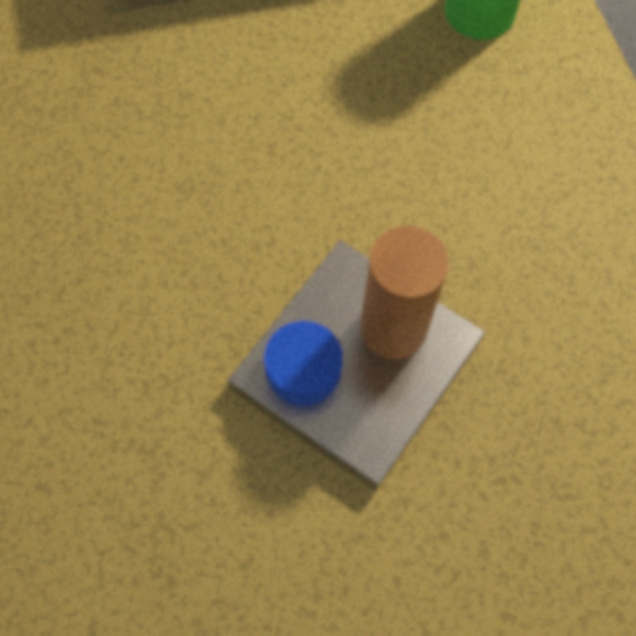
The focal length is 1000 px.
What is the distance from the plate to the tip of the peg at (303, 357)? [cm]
1.2 centimetres
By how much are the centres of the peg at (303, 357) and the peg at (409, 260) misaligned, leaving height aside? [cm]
3.7 centimetres
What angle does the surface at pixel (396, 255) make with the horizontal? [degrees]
0 deg
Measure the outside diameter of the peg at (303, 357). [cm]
2.8 centimetres
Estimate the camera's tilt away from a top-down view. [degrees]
24 deg
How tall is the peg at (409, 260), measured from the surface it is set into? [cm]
5.4 centimetres
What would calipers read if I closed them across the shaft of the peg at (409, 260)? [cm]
2.6 centimetres
